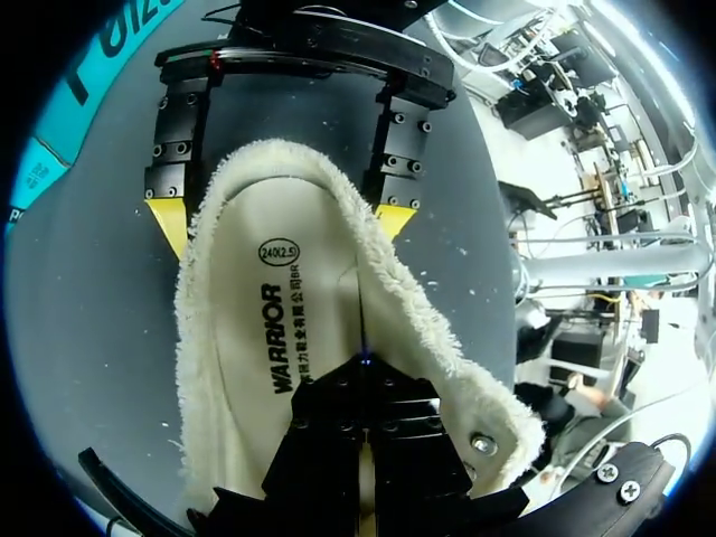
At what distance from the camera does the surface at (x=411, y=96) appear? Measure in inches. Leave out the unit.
3.1
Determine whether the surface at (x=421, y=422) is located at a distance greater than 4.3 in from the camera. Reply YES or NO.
NO
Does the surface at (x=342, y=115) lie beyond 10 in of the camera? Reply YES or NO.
NO
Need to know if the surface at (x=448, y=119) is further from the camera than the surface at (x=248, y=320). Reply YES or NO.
YES
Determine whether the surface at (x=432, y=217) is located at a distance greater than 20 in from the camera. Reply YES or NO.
NO
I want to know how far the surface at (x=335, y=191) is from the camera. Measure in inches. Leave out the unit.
3.5
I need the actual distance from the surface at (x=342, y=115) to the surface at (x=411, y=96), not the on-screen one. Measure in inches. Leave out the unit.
3.0
